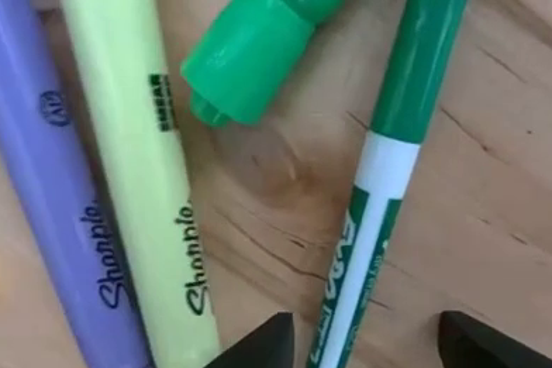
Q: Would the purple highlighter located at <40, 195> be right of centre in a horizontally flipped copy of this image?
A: yes
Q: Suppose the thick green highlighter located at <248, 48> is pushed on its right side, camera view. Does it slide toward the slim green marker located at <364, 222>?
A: no
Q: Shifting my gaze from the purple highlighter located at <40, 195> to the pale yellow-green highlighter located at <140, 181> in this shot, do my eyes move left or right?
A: right
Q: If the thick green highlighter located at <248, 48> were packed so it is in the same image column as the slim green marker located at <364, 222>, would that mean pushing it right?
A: yes
